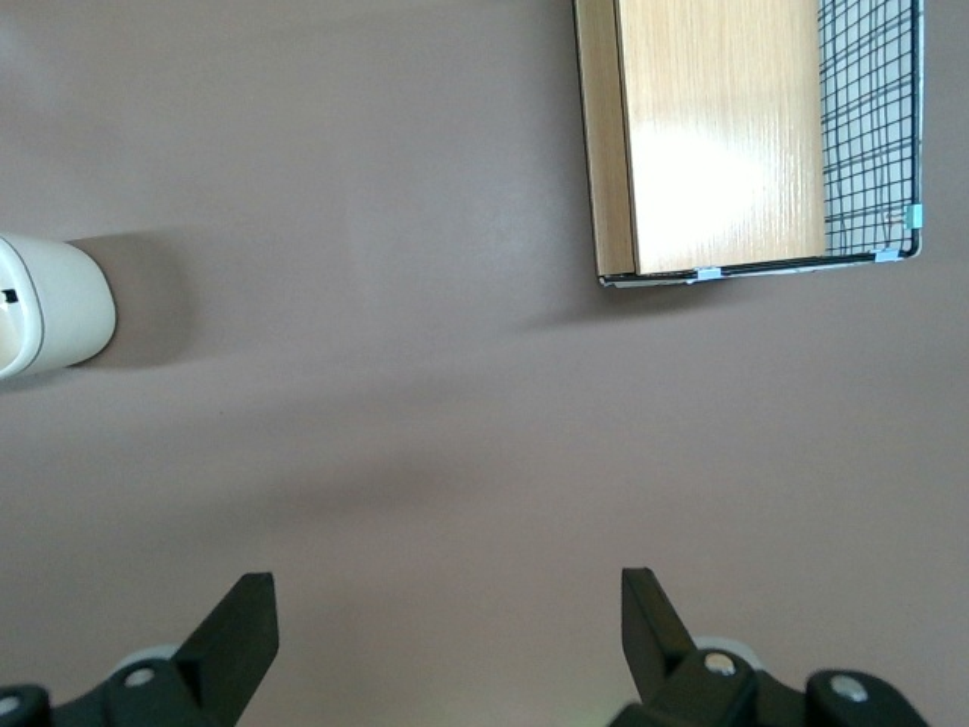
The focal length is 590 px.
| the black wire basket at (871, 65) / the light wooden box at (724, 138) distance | 104mm |
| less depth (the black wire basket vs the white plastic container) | the black wire basket |
